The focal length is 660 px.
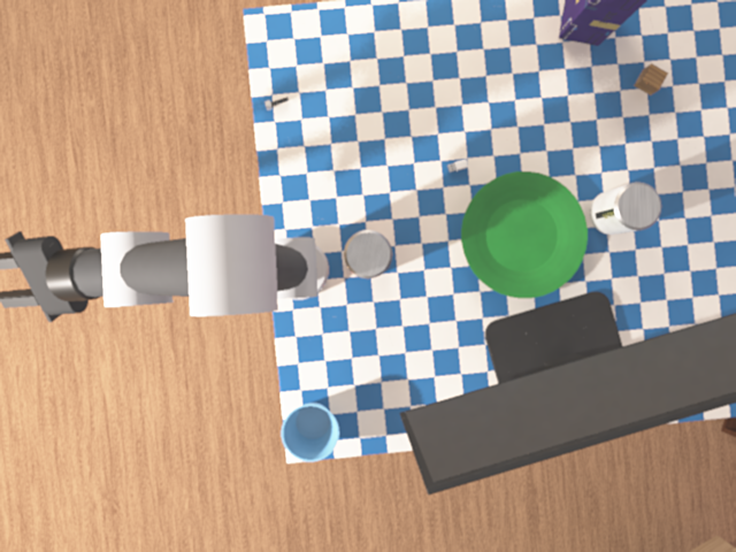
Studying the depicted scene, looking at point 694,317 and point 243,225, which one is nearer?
point 243,225

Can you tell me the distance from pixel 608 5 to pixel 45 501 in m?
1.807

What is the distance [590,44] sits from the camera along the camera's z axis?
3.643 ft

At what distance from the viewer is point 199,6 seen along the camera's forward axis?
5.924 ft

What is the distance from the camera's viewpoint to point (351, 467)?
181.9 cm

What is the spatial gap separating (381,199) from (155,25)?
42.53 inches

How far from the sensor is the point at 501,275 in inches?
43.30

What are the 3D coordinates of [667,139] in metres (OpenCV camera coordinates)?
(0.511, -0.232, 1.117)

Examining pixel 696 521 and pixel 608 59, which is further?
pixel 696 521

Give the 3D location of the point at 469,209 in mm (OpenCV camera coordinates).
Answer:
(169, -110, 1088)

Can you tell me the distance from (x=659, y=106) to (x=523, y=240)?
328mm

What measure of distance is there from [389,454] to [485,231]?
92.8 cm

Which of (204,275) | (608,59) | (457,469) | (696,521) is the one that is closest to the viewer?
(204,275)

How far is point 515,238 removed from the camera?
1.106 meters

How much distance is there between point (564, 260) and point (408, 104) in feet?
1.216

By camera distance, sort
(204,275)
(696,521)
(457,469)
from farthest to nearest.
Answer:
(696,521), (457,469), (204,275)

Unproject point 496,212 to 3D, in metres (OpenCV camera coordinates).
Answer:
(0.216, -0.108, 1.105)

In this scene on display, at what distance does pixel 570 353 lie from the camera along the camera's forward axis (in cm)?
110.3

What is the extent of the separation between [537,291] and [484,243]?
119 mm

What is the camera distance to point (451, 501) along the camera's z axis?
1.827m

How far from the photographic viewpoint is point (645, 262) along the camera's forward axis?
111.6cm

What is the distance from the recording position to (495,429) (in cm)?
77.0

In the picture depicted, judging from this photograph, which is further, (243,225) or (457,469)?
(457,469)
